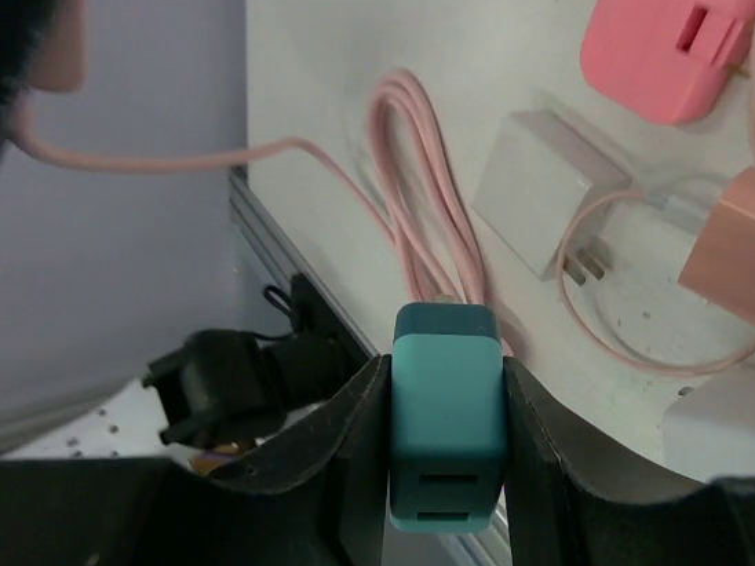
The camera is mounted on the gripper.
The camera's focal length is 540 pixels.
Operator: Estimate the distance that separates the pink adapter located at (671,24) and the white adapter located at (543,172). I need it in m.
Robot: 0.07 m.
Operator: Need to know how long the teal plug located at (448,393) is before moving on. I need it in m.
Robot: 0.06 m.
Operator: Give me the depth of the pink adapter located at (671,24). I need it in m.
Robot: 0.18 m.
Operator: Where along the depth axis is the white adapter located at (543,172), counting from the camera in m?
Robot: 0.23 m.
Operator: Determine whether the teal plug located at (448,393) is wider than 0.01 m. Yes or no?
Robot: Yes.
